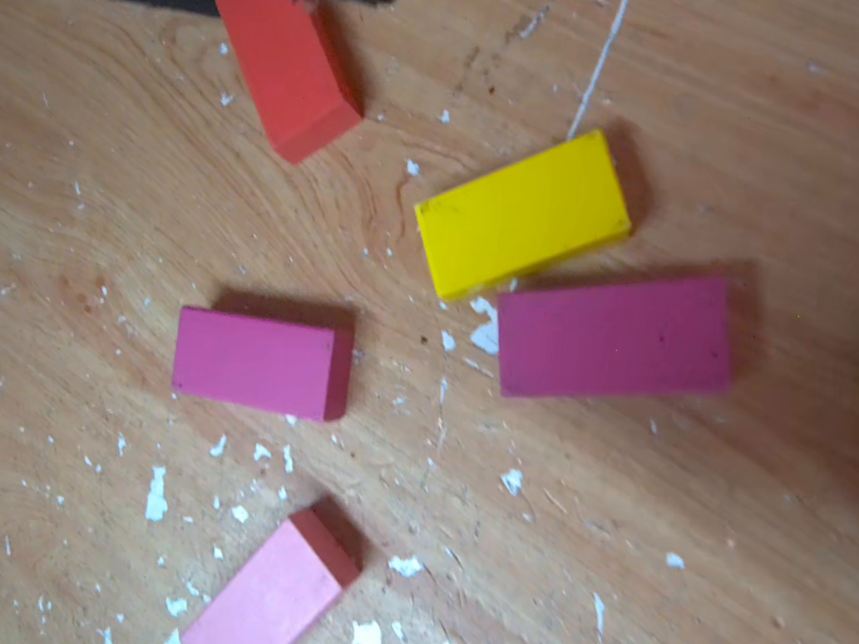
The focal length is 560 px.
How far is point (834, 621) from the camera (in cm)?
15.2
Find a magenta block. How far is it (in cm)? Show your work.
Position in the image: (607, 338)
Edges: (500, 347), (726, 333)
Span in pixels = sqrt((726 - 500)^2 + (347 - 333)^2) = 226 px
True span ≈ 6.0 cm
Distance = focal length * true span / span in pixels = 560 * 6.0 / 226 = 14.9 cm
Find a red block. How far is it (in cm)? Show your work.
Position in the image: (303, 96)
Edges: (244, 77), (328, 42)
Span in pixels = sqrt((328 - 244)^2 + (77 - 42)^2) = 91 px
True span ≈ 3.2 cm
Distance = focal length * true span / span in pixels = 560 * 3.2 / 91 = 19.7 cm
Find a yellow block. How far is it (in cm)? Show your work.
Position in the image: (540, 210)
Edges: (426, 252), (617, 181)
Span in pixels = sqrt((617 - 426)^2 + (252 - 181)^2) = 204 px
True span ≈ 5.8 cm
Distance = focal length * true span / span in pixels = 560 * 5.8 / 204 = 15.9 cm
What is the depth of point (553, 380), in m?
0.16
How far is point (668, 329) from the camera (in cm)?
15.2
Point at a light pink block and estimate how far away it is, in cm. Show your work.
Position in the image: (297, 574)
Edges: (236, 573), (302, 634)
Span in pixels = sqrt((302 - 236)^2 + (634 - 573)^2) = 90 px
True span ≈ 3.0 cm
Distance = focal length * true span / span in pixels = 560 * 3.0 / 90 = 18.7 cm
